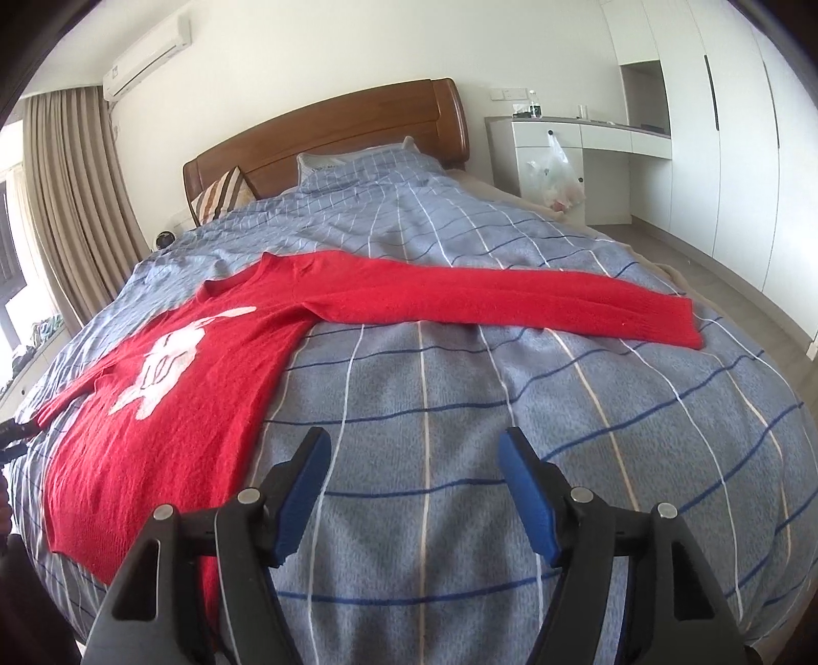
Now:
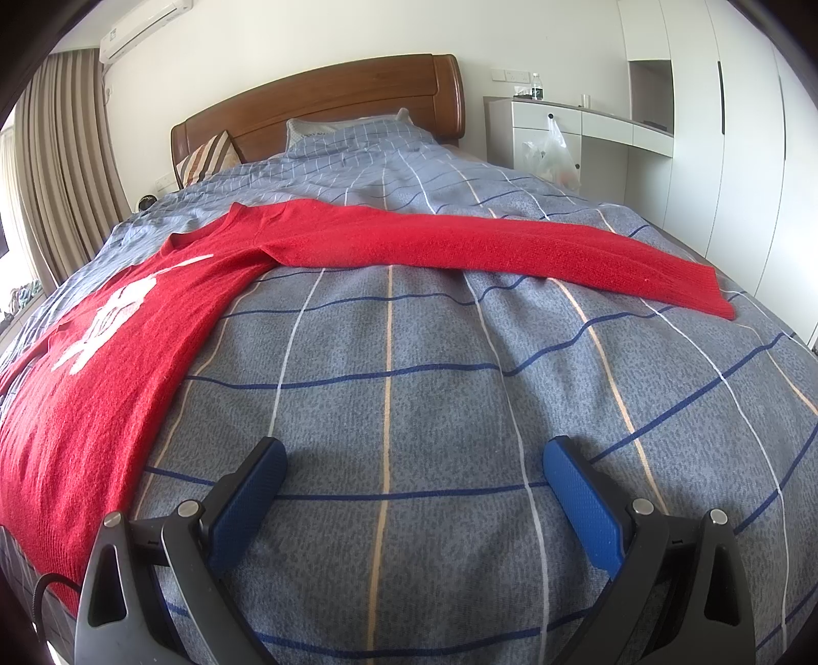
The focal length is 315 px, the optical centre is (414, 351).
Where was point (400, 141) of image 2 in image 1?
[408, 173]
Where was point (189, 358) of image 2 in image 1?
[264, 406]
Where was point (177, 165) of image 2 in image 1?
[191, 201]
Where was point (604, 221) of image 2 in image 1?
[596, 261]
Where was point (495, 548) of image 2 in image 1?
[502, 526]
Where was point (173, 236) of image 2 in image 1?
[206, 283]
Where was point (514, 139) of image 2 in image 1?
[517, 159]
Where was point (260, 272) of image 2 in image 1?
[307, 327]
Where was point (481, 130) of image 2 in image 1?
[485, 151]
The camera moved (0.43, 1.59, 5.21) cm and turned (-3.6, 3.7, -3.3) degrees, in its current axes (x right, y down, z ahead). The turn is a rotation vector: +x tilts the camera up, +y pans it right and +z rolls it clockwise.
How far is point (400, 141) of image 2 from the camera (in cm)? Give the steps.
Same point in image 1: (408, 173)
Lens distortion: too large to triangulate
Depth ≈ 98.4 cm
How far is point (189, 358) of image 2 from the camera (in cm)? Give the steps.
Same point in image 1: (264, 406)
Lens distortion: too large to triangulate
Depth ≈ 13.3 cm
